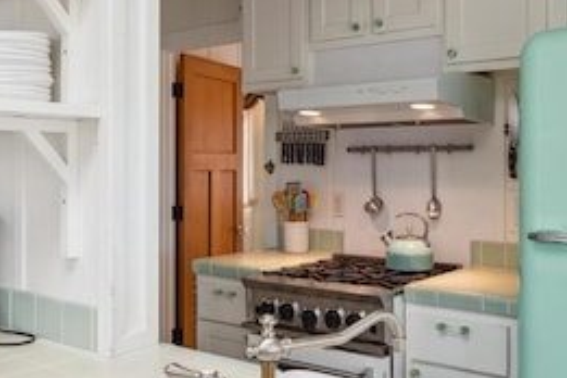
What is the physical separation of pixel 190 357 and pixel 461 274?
1.54m

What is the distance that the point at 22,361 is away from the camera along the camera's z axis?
5.03 ft

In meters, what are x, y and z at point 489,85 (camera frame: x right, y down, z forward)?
(0.85, -0.43, 3.06)

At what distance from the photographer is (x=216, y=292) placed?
3169mm

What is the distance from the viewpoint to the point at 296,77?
10.7ft

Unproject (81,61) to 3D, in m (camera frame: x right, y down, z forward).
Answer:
(-0.47, -0.29, 1.60)

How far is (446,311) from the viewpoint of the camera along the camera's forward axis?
2505 mm

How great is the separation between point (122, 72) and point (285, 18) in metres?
1.80

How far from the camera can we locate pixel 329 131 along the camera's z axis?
354cm

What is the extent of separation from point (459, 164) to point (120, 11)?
6.49 feet

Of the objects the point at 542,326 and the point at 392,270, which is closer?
the point at 542,326

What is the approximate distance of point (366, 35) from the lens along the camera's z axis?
3040 mm

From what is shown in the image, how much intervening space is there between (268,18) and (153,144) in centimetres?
180

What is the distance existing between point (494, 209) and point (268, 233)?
1.16 metres

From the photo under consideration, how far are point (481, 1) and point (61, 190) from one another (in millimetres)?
1820

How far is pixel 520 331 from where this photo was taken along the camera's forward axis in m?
2.07

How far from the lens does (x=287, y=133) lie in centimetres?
362

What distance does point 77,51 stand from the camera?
1596 mm

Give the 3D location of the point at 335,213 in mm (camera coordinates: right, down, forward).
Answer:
(244, 121, 3520)
